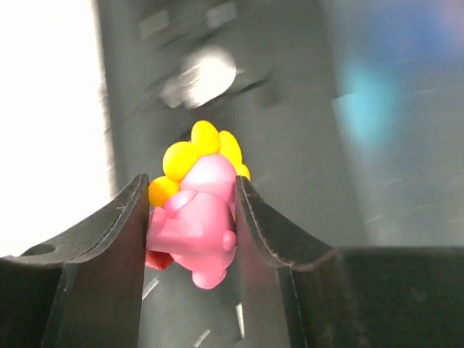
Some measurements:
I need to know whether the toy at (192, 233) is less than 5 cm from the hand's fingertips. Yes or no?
yes
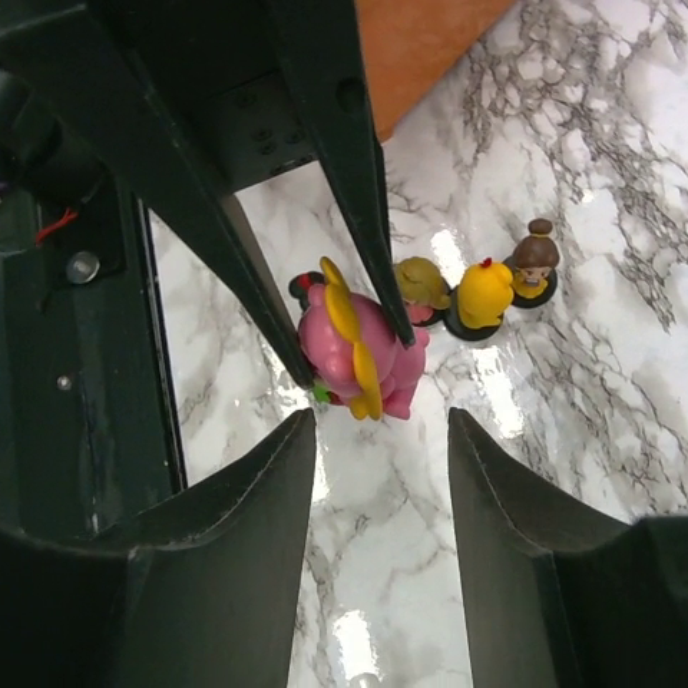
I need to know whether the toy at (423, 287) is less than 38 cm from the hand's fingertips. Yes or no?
yes
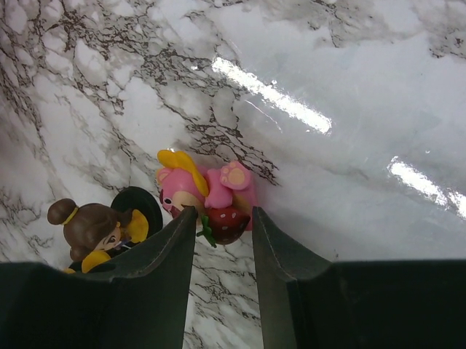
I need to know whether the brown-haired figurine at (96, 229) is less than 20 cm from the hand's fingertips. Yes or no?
yes
